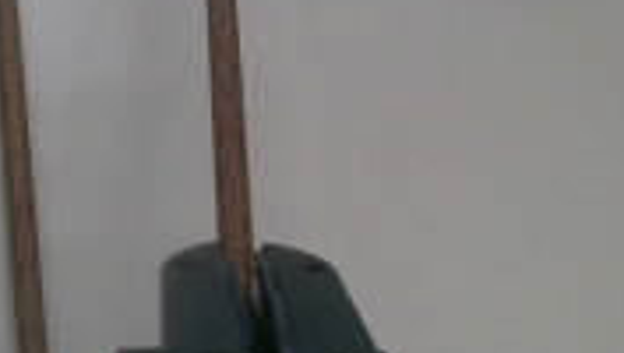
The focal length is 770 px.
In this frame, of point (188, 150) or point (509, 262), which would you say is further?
point (509, 262)

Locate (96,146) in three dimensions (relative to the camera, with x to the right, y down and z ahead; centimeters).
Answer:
(-5.4, -0.8, 18.7)

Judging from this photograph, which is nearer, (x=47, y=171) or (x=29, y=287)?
(x=29, y=287)

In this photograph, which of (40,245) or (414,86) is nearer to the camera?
(40,245)

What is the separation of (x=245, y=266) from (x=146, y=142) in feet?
0.287

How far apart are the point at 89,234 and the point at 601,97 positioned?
8.11 inches

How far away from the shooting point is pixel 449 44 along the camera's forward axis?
11.09 inches

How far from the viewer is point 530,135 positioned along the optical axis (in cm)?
27.2

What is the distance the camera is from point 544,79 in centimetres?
29.5

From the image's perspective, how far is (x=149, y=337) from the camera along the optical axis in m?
0.163

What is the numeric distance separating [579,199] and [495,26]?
0.075 metres

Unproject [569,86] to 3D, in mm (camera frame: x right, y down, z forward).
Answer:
(89, -31, 299)

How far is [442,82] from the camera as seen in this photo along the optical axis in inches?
10.48

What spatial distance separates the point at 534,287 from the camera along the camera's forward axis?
229 millimetres

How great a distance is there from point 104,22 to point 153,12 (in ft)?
0.056

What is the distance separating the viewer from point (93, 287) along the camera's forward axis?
0.164 metres

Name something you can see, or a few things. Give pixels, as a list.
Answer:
- thin brown wooden chopsticks (223, 86)

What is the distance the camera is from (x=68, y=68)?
0.649 ft
